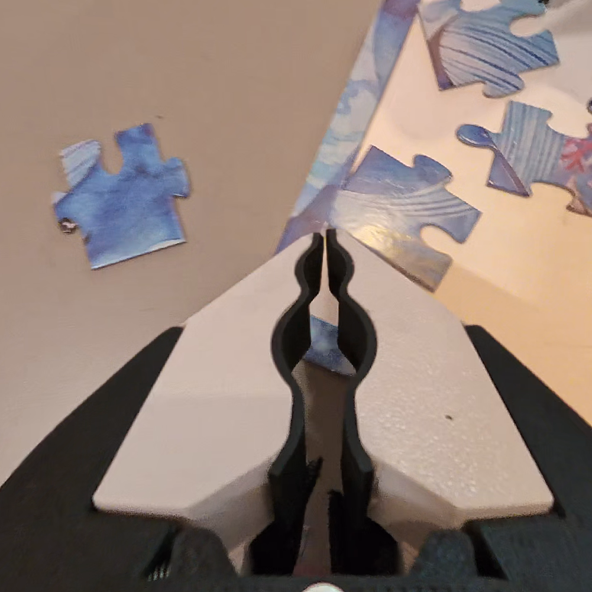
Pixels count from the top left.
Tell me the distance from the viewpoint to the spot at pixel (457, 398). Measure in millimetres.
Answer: It's 78 millimetres away.
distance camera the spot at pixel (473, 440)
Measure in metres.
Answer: 0.071 metres.
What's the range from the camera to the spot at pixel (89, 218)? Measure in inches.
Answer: About 6.9 inches from the camera.
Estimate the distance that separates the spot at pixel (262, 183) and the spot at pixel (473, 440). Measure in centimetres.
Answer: Roughly 12.5 centimetres.
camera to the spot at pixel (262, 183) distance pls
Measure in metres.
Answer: It's roughly 0.173 metres from the lens.
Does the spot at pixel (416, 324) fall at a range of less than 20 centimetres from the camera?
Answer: Yes
